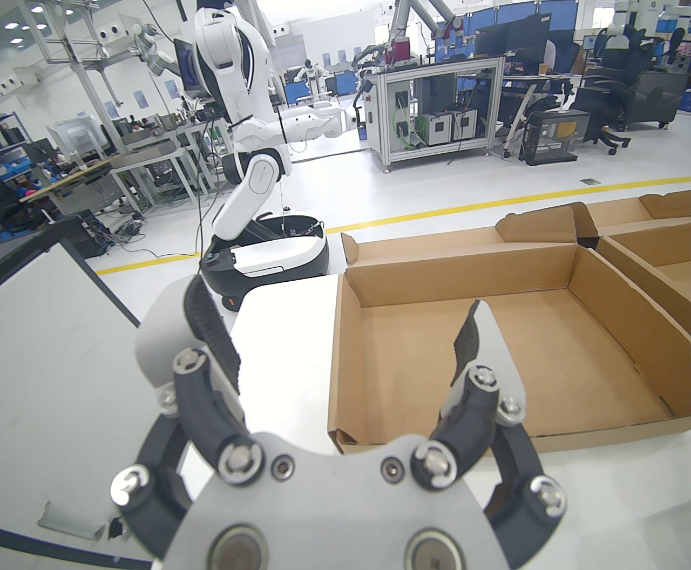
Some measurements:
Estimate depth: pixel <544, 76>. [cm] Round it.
225 centimeters

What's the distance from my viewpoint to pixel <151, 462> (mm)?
66 millimeters

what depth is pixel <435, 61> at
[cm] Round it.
272 centimeters

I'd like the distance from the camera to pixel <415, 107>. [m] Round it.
2.90 meters

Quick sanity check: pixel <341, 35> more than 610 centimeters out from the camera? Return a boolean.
false

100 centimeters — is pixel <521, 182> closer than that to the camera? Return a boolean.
false

